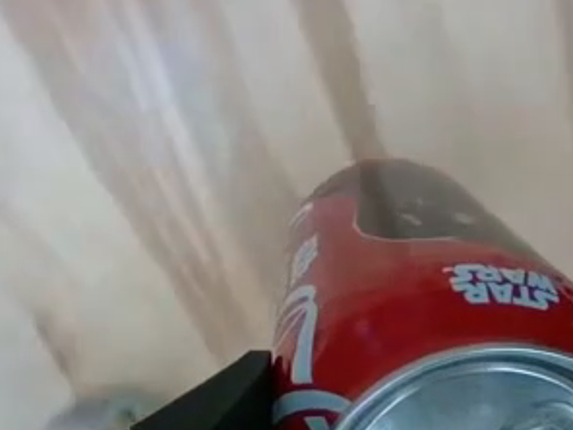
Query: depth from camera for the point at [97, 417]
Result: The point at [97, 417] appears at a camera distance of 27.2cm.
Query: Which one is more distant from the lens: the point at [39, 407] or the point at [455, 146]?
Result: Of the point at [39, 407] and the point at [455, 146], the more distant from the viewpoint is the point at [39, 407].
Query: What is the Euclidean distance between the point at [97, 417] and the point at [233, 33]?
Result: From the point at [97, 417] to the point at [233, 33] it is 16.5cm.
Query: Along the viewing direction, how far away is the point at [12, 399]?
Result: From where the picture was taken, the point at [12, 399] is about 27.4cm away.
